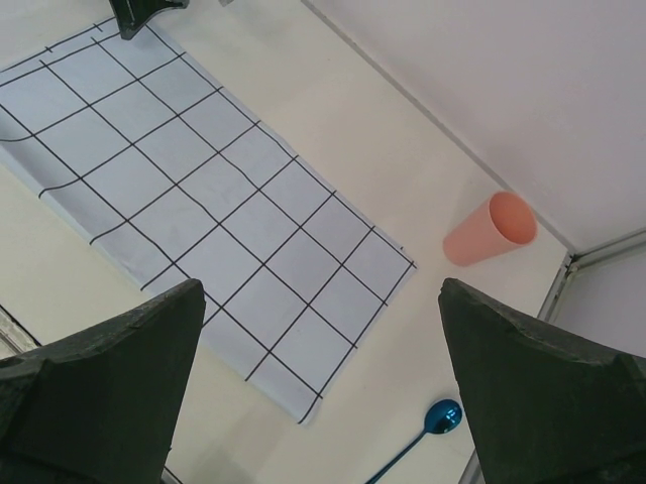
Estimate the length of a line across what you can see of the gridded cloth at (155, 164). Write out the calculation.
Physical span: about 60.2 cm
Edge pixels: (36, 56), (356, 345)
Apparent span = sqrt((356 - 36)^2 + (345 - 56)^2) = 431 px
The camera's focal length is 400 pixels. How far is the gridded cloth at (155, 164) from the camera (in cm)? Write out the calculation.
Depth = focal length * physical span / apparent span = 400 * 60.2 / 431 = 55.9 cm
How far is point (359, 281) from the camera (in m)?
0.58
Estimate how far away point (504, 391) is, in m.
0.10
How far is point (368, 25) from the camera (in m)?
0.76
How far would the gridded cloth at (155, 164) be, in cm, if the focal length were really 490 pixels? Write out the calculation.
Depth = focal length * physical span / apparent span = 490 * 60.2 / 431 = 68.4 cm
